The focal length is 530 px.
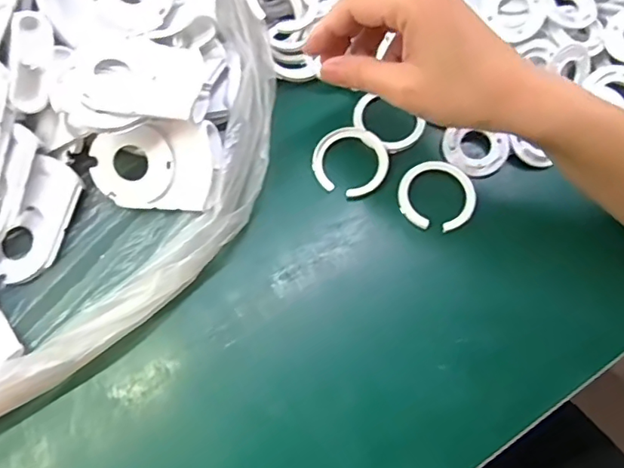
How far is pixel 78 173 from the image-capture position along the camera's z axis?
35.1 cm

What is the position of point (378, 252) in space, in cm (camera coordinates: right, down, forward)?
(4.4, 1.2, 34.7)

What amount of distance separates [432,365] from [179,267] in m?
0.166

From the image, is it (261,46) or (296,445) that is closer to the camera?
(296,445)

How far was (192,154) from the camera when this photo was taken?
1.149ft

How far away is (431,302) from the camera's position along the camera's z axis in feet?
1.107

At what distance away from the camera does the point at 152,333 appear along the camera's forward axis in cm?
33.5

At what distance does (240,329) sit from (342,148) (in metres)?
0.143

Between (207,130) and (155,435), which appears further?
(207,130)

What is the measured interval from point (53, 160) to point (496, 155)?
30.2 cm

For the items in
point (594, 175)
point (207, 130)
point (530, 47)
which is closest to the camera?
point (594, 175)

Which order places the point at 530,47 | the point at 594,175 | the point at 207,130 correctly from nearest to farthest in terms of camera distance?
the point at 594,175, the point at 207,130, the point at 530,47

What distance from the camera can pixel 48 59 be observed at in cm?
32.8

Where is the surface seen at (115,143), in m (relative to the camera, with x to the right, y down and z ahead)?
(-0.129, -0.060, 0.346)

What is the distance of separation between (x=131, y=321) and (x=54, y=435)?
0.260ft

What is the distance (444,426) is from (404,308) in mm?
73

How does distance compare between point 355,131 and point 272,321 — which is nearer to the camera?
point 272,321

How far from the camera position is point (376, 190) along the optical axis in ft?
1.183

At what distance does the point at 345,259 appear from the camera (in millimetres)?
346

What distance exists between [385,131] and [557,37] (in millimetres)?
141

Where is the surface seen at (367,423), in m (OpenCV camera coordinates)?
(0.033, 0.113, 0.314)

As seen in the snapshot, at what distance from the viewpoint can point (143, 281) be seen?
326 mm

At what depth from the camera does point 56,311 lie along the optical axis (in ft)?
1.111
